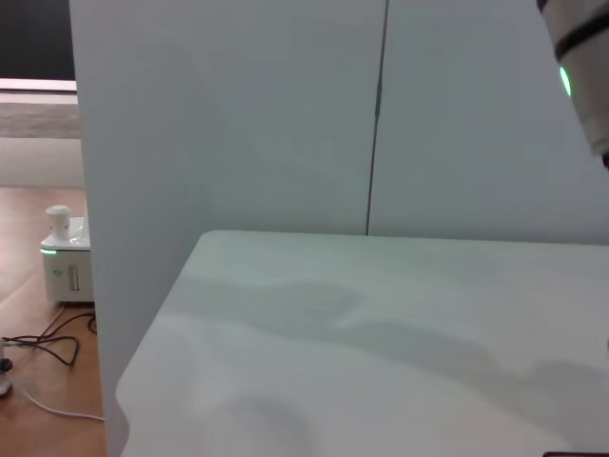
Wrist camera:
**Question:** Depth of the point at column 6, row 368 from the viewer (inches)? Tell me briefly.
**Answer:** The point at column 6, row 368 sits about 61.4 inches away.

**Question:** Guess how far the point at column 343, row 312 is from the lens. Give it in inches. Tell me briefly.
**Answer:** Its depth is about 22.1 inches.

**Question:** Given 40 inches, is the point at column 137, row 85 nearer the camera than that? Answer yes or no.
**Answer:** yes

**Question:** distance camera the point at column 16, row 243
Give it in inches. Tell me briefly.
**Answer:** Around 100.6 inches.

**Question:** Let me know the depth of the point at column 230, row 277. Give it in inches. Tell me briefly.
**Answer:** Roughly 24.3 inches.

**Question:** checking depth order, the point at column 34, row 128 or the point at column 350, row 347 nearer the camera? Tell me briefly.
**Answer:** That's the point at column 350, row 347.

